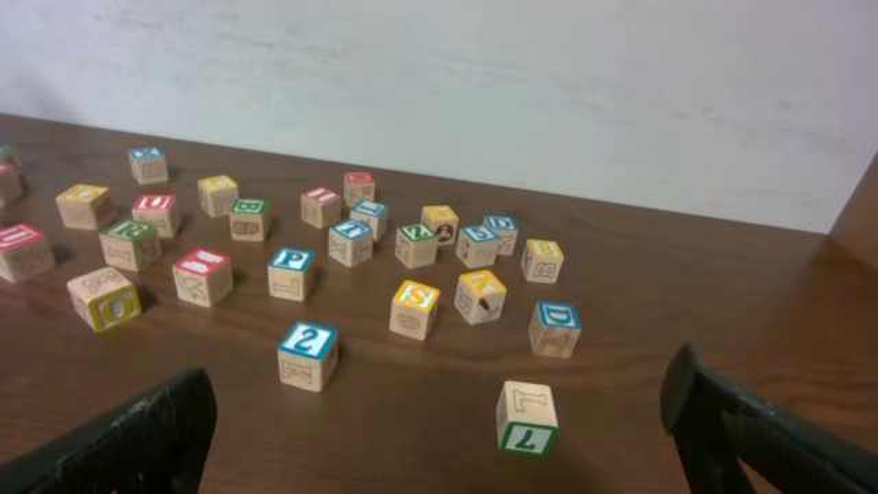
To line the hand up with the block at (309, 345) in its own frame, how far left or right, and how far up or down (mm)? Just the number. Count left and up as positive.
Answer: (81, -104)
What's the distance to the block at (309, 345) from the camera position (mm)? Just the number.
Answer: 283
